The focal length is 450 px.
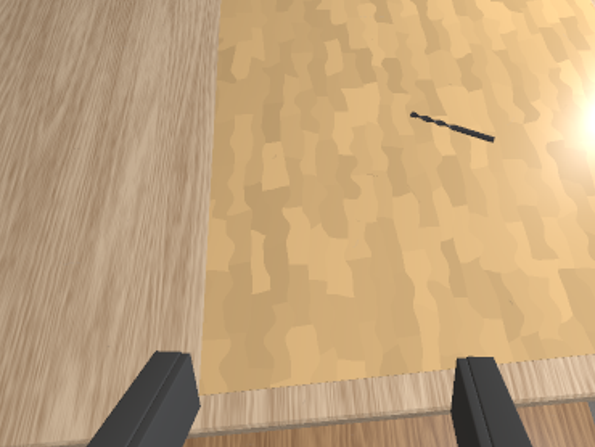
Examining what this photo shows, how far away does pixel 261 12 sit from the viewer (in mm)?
420

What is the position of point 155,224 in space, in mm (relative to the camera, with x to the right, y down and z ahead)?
(-92, 1, 315)

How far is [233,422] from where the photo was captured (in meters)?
0.249

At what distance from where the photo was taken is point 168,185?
1.082ft

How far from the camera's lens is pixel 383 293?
27.7cm

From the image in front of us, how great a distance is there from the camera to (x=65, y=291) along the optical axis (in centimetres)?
29.5

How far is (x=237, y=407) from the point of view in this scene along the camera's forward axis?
0.252 metres

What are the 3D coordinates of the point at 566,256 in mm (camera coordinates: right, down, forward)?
(182, 23, 280)

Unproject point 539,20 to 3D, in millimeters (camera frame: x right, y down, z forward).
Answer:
(230, -192, 399)

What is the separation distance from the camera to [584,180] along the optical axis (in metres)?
0.308

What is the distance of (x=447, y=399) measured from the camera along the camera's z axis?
24.4 centimetres

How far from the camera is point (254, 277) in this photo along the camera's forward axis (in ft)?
0.949
